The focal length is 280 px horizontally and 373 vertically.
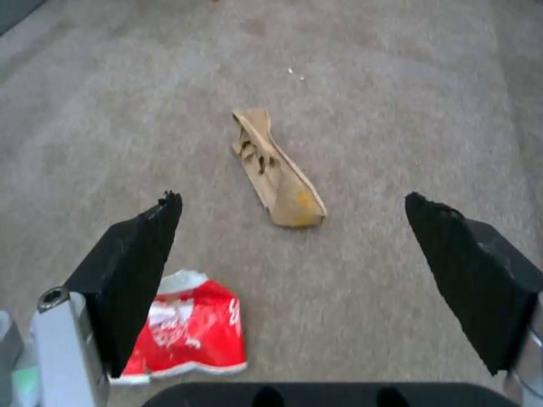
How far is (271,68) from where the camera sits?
0.575 metres

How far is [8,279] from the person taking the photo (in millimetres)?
348

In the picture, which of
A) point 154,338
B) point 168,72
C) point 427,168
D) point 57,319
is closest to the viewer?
point 57,319

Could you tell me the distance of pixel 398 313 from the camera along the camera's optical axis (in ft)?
1.102

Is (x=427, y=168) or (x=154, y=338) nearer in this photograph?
(x=154, y=338)

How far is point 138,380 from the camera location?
286 millimetres

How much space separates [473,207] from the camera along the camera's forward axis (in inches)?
16.26

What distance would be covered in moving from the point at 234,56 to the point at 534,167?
568 millimetres

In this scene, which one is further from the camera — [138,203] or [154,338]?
[138,203]

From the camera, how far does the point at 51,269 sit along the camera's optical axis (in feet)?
1.168

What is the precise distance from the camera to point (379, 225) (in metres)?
0.396

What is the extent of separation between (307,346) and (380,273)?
0.123 meters

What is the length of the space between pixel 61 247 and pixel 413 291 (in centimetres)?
47.0

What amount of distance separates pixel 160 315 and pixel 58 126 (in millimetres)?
375

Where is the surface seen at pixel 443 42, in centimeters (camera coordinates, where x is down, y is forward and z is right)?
(-28.1, 62.9, 39.4)

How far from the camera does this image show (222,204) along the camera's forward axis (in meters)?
0.409

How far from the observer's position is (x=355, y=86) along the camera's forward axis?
0.548 metres

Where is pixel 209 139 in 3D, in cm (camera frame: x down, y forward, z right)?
(-8.5, 47.2, -10.8)

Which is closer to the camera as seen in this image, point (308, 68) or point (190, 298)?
point (190, 298)

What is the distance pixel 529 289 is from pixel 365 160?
40.0cm

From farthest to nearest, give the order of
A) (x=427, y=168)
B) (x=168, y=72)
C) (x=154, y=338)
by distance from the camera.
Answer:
(x=168, y=72) > (x=427, y=168) > (x=154, y=338)

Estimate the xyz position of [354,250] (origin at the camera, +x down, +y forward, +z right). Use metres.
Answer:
(0.047, 0.375, 0.113)

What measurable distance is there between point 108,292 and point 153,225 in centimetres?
2.7
